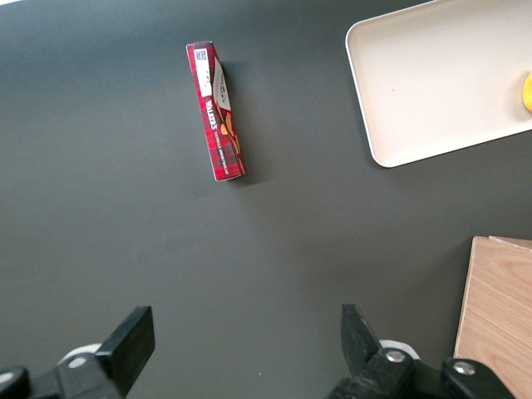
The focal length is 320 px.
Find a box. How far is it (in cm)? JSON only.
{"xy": [205, 66], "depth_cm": 48.5}
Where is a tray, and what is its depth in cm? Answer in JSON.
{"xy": [440, 66], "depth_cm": 58.4}
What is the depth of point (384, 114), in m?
0.593
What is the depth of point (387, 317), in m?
0.624
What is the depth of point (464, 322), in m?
0.596
